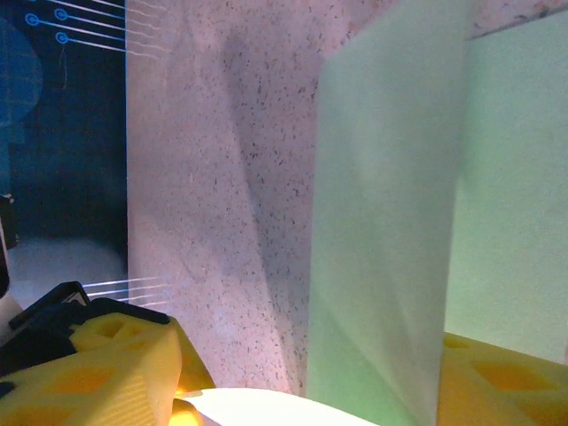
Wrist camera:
Input: Describe the move, relative to the hand, that would put the fingertips at the paper at pixel <391, 110>.
Output: 3.7 cm right / 5.1 cm up / 6.4 cm forward
